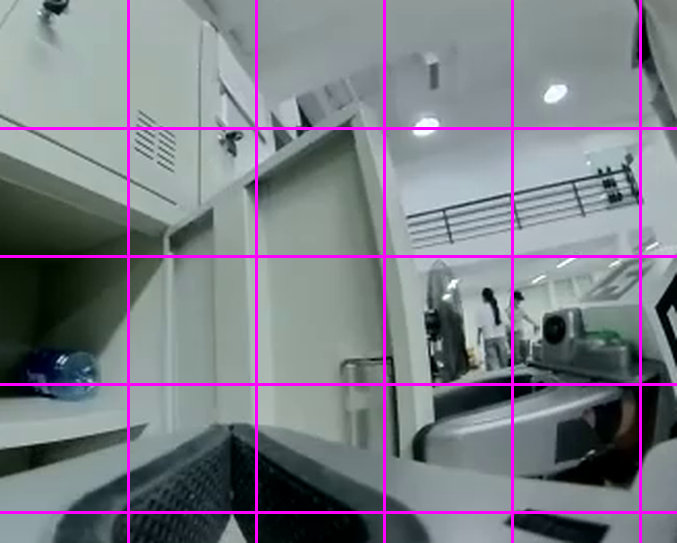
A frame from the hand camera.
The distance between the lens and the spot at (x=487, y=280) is 6731 millimeters.
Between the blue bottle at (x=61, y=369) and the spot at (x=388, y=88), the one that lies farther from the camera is the spot at (x=388, y=88).
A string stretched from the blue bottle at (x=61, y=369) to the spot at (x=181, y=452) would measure 359 millimeters.
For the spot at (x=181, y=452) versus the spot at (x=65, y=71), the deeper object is the spot at (x=65, y=71).
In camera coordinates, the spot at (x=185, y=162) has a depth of 353 millimeters.
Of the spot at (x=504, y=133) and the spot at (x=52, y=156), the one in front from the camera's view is the spot at (x=52, y=156).
